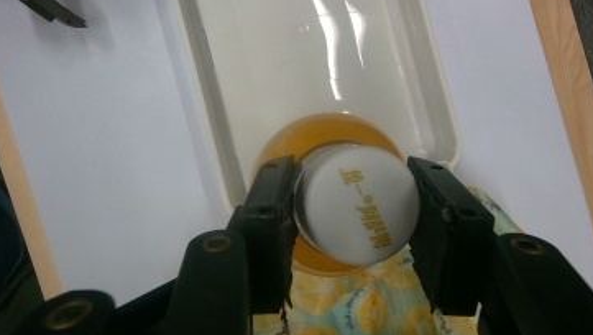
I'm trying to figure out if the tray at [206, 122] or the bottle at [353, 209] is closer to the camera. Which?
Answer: The bottle
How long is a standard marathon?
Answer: About 42.2 kilometres
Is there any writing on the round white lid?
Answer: Yes, there are gold-coloured characters printed on it.
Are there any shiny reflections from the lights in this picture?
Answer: Yes, bright streaks of light reflect off the pale tray.
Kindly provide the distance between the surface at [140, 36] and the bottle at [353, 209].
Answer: 289 millimetres
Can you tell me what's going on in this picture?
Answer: A black gripper is positioned around the white lid of an orange-coloured bottle, with a pale tray and a patterned item on the white surface nearby.
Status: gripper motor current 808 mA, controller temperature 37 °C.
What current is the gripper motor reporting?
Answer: 808 mA
